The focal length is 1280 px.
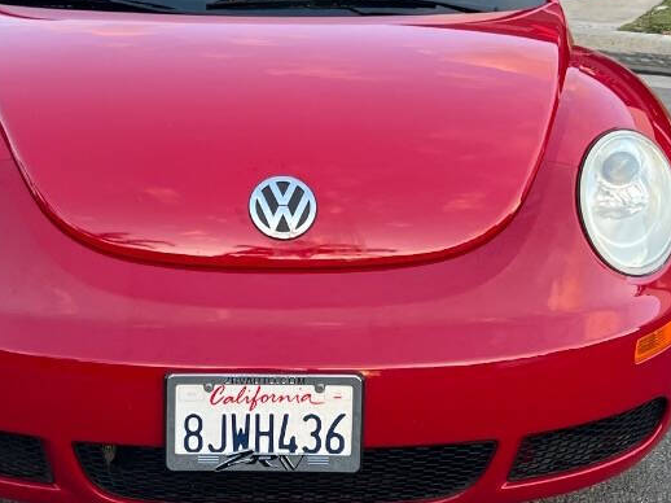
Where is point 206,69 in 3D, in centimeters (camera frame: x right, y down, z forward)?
(-28, -39, 273)

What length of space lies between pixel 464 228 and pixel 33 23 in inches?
47.2

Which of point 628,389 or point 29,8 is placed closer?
point 628,389

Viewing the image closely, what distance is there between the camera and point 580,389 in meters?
2.41

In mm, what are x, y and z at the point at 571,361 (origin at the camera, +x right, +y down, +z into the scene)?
(427, 197, 2387)

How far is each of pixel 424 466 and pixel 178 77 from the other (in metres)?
0.95

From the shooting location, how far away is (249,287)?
7.62 feet

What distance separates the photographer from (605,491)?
3.05 meters

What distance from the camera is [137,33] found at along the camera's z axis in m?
2.91

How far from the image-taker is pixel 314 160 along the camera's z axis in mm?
2494

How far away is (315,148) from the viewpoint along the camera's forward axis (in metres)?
2.52

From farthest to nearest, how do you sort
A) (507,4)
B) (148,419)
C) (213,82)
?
(507,4) > (213,82) > (148,419)

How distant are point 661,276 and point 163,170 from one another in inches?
39.0

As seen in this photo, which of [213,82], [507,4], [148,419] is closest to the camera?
[148,419]

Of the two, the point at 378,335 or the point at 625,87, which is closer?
the point at 378,335

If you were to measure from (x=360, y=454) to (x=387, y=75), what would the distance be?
871 millimetres

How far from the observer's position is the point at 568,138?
8.78 ft

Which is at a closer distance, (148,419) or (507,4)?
(148,419)

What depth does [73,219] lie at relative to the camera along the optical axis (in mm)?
2374

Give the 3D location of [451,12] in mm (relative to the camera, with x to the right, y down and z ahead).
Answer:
(289, -600, 3211)

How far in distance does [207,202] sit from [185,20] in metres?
0.77

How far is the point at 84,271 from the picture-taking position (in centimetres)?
232

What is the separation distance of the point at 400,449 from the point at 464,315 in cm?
27
